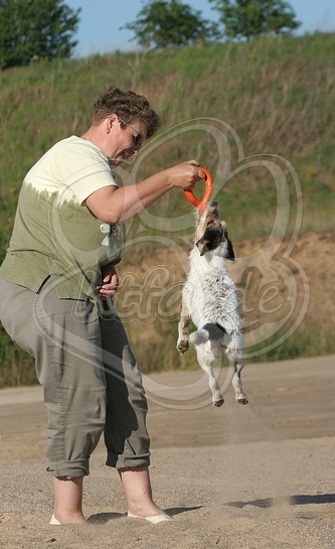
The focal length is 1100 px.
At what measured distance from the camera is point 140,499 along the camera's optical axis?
661 centimetres

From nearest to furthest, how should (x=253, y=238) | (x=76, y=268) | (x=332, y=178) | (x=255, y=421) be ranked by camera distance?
(x=76, y=268), (x=255, y=421), (x=253, y=238), (x=332, y=178)

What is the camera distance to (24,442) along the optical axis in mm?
12793

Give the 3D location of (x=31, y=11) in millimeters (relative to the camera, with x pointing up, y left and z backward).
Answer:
(11849, 6129, -49439)

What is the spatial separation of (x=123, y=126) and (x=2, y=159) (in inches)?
1158

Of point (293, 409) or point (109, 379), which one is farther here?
point (293, 409)

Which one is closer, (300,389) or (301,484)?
(301,484)

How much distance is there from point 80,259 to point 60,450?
1.13 m

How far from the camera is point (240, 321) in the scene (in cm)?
580

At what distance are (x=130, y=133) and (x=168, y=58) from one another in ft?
111

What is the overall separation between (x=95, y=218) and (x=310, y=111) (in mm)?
28729

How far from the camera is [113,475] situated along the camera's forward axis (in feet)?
32.8

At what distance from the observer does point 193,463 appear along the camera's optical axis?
35.4 ft

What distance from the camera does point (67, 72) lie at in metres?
39.7

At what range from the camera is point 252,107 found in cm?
3365

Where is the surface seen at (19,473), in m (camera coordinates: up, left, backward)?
(-1.79, 1.33, -9.85)

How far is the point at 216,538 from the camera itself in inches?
245

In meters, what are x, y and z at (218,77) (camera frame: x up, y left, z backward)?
(6.53, -1.70, -36.30)

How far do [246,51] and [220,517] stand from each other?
3341 centimetres

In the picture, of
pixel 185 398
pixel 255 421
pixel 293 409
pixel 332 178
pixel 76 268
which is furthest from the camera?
pixel 332 178

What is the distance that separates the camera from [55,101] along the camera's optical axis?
37.4 meters

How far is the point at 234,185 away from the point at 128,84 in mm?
8996
